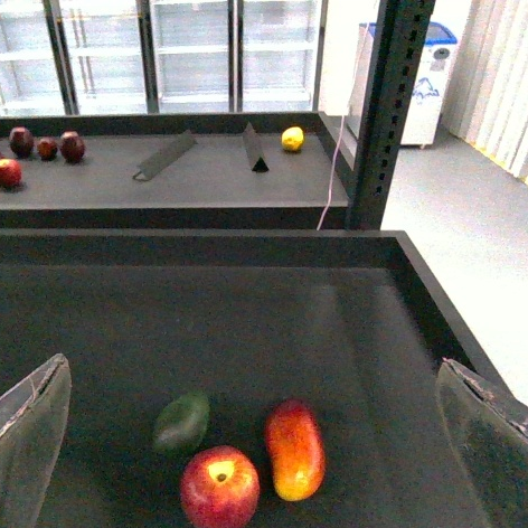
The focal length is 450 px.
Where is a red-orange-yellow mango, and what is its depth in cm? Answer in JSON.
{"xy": [294, 448], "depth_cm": 48.5}
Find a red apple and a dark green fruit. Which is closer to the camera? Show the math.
Red apple: pixel (219, 489), depth ≈ 43.7 cm
Dark green fruit: pixel (184, 422), depth ≈ 51.5 cm
Compare the depths: 43.7 < 51.5
Answer: red apple
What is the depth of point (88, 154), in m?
1.395
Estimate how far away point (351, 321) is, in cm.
73.2
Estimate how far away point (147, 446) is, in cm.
53.2
